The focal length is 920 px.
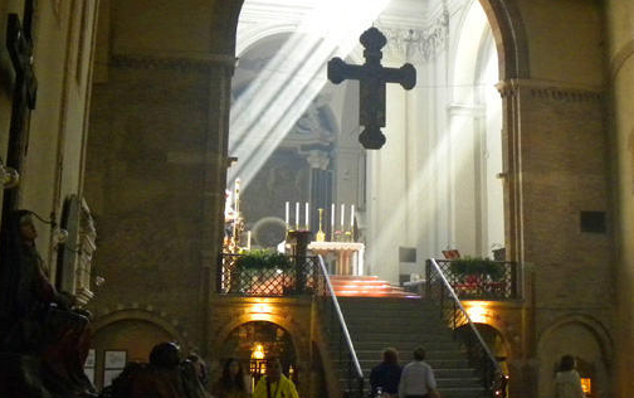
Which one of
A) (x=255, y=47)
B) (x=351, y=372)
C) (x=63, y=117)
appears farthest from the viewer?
(x=255, y=47)

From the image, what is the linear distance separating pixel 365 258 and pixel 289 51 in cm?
774

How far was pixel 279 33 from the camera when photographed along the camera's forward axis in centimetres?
3040

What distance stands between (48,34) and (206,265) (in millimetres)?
9480

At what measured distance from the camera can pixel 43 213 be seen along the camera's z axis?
389 inches

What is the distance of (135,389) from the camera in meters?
6.06

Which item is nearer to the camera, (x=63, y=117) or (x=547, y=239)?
(x=63, y=117)

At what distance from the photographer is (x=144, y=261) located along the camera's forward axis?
1807 centimetres

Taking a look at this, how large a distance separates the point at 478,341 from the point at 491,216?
11.2 meters

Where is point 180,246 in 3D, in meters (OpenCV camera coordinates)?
(-2.65, 0.91, 18.22)

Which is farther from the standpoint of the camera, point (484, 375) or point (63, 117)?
point (484, 375)

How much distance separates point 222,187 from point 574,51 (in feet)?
28.3

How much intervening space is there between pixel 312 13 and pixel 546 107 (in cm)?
1217

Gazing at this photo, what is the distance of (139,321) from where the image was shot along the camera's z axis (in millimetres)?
18034

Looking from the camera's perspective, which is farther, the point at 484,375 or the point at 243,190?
the point at 243,190

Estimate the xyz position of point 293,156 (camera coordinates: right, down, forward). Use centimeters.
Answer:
(-87, -161, 3513)

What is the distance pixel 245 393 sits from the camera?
35.8 ft

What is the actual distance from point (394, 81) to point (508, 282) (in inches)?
197

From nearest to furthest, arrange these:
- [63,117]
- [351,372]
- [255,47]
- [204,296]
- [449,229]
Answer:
1. [63,117]
2. [351,372]
3. [204,296]
4. [449,229]
5. [255,47]

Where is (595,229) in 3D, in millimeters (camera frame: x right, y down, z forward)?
(6148, 683, 20132)

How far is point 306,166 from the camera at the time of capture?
35.0 m

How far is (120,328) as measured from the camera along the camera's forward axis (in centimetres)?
1804

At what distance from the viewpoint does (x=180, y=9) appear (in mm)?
19042
